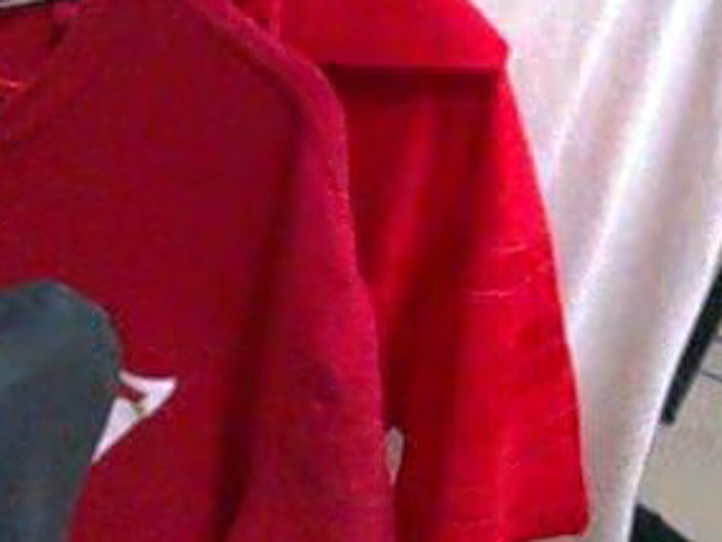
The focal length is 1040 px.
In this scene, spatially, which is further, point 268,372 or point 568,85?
point 568,85

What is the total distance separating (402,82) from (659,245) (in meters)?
0.31

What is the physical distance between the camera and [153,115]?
30.6cm

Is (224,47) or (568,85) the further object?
(568,85)

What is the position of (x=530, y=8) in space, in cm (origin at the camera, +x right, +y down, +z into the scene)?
(8.8, -13.6, 54.1)

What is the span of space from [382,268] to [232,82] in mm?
112

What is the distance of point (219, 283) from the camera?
341mm

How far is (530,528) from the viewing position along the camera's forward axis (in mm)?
462

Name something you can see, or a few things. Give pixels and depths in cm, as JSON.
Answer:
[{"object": "white shirt", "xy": [641, 36], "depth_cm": 55.6}]

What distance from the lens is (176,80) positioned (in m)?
0.30

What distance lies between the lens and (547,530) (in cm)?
46.7

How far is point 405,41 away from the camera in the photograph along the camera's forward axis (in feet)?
1.08

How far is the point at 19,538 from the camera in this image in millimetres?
77

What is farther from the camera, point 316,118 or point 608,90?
point 608,90

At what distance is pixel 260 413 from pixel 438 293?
0.08 meters

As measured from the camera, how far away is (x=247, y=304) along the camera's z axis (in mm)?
345

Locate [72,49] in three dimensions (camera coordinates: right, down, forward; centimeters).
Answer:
(-8.3, -6.4, 29.7)
